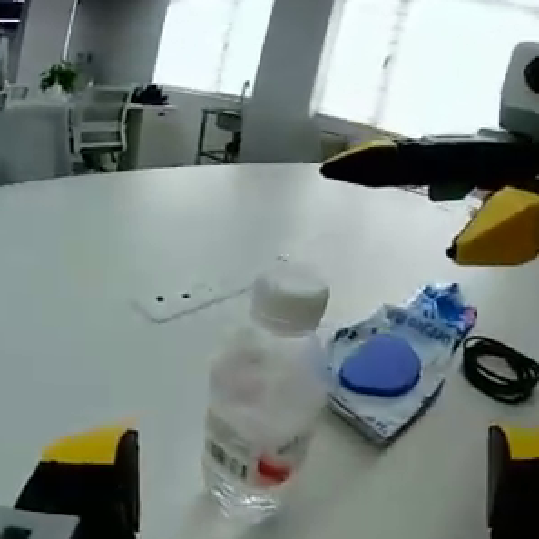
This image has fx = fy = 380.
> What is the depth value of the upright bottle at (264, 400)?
16.0 cm
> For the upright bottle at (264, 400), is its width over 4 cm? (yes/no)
yes
